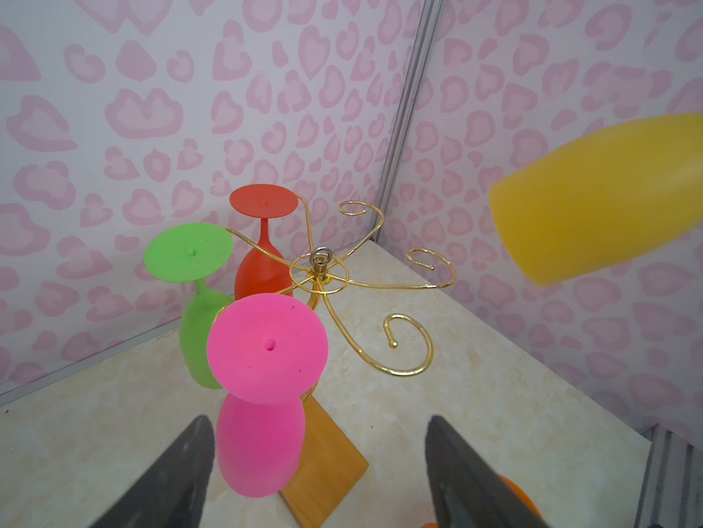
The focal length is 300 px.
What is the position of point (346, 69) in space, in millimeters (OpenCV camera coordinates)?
(-15, -376, 612)

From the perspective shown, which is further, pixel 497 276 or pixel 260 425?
pixel 497 276

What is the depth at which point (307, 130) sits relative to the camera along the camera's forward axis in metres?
0.616

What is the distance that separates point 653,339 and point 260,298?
2.468 ft

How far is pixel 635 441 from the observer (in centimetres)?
60.7

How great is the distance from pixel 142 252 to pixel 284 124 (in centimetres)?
34.9

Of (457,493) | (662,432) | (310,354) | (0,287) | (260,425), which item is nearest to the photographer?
(457,493)

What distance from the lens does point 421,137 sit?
0.802m

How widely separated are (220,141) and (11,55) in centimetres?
25.7

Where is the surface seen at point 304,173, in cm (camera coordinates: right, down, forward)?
(-11.1, -19.4, 66.5)

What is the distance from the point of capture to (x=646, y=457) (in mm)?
586

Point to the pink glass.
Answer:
(259,443)

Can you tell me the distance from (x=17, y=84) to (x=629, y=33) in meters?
0.861

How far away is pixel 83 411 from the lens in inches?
16.38

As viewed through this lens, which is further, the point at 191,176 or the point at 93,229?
the point at 191,176

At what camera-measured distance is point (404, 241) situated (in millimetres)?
941

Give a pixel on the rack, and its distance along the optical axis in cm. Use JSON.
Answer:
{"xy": [319, 269], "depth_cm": 27.5}

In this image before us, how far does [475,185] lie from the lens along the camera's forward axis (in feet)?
2.462

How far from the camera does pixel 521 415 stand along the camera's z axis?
592 mm
